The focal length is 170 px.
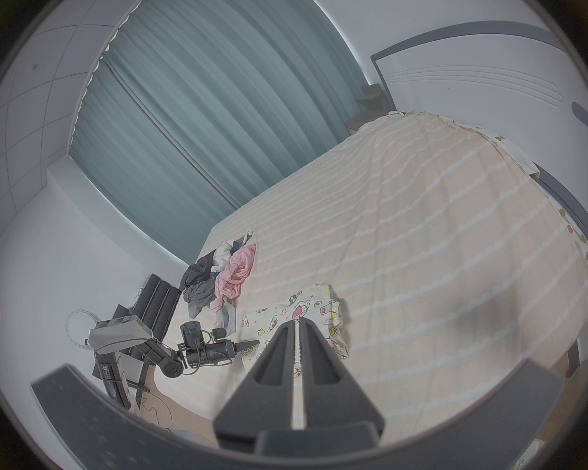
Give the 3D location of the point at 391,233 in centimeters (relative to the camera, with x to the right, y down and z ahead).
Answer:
(27.7, -0.4, 43.3)

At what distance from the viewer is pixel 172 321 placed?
91.2 cm

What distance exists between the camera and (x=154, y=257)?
2.07 m

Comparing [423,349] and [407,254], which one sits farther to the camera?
[407,254]

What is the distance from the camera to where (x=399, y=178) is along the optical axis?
0.49 metres

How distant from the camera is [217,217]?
1893mm

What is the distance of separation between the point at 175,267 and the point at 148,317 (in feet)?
3.04

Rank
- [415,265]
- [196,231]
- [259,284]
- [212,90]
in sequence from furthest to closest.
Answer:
[196,231]
[212,90]
[259,284]
[415,265]

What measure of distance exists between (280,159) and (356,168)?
37.08 inches

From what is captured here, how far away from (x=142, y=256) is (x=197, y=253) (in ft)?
2.83

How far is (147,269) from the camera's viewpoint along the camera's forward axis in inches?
75.66

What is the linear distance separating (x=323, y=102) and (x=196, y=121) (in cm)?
114.9

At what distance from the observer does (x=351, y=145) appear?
3.099 ft

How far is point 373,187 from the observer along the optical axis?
579mm

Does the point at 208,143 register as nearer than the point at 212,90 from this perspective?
No

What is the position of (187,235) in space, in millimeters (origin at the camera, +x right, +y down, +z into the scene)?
(-1490, 1, 2084)

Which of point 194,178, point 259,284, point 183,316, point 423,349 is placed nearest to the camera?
point 423,349

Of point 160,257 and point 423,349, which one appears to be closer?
point 423,349

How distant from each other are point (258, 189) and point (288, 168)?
38.3 cm

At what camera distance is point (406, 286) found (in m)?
0.33

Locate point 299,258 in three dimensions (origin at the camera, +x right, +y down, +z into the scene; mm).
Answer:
(22, 85, 608)

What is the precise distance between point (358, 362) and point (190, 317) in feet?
2.84

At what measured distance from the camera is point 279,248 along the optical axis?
2.379 feet
